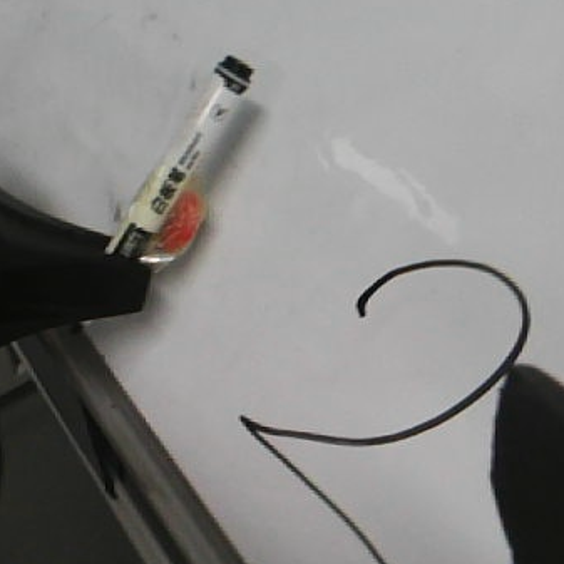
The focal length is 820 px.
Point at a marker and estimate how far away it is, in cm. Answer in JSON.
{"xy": [159, 194], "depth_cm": 32.8}
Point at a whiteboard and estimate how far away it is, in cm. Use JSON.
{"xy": [509, 29], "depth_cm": 29.4}
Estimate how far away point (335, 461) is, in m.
0.29
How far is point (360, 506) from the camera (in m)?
0.29
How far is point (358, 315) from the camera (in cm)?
30.4
